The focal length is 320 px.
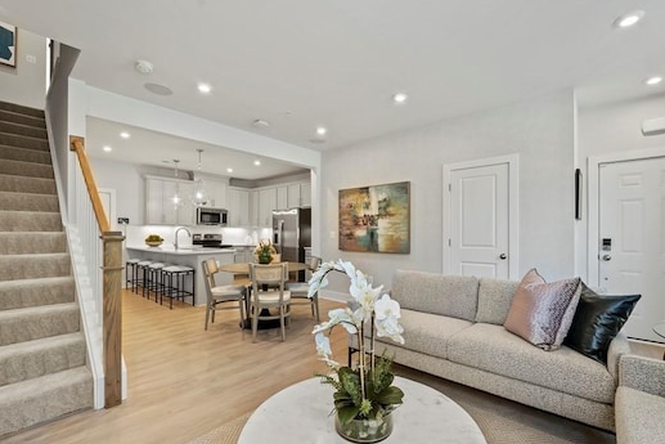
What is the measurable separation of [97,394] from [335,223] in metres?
4.03

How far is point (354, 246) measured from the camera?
5.34 m

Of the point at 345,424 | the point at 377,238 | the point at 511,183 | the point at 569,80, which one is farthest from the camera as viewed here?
the point at 377,238

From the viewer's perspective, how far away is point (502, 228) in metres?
3.77

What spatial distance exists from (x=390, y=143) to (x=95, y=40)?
3.62m

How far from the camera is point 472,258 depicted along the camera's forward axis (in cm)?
402

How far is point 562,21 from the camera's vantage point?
7.36ft

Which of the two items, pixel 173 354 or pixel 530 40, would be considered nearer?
pixel 530 40

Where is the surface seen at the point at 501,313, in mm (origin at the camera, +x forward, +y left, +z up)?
(2559, -1416, -764)

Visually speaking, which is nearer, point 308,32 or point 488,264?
point 308,32

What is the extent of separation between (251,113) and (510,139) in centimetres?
324

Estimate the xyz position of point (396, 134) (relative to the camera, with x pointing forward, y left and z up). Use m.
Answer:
(4.87, -1.01, 1.35)

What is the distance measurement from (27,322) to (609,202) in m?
5.70

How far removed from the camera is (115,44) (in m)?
2.74

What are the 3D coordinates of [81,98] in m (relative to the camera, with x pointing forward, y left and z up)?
(3.41, 2.56, 1.27)

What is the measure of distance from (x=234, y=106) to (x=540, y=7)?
3.17 metres

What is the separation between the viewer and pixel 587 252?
3.66m

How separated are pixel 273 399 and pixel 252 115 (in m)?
3.56

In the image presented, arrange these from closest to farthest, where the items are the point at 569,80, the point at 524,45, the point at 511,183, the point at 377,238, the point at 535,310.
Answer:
the point at 535,310
the point at 524,45
the point at 569,80
the point at 511,183
the point at 377,238

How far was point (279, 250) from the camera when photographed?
7.54 m

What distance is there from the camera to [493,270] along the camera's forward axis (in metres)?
3.84

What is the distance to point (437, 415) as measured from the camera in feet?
4.50

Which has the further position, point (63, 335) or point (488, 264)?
point (488, 264)
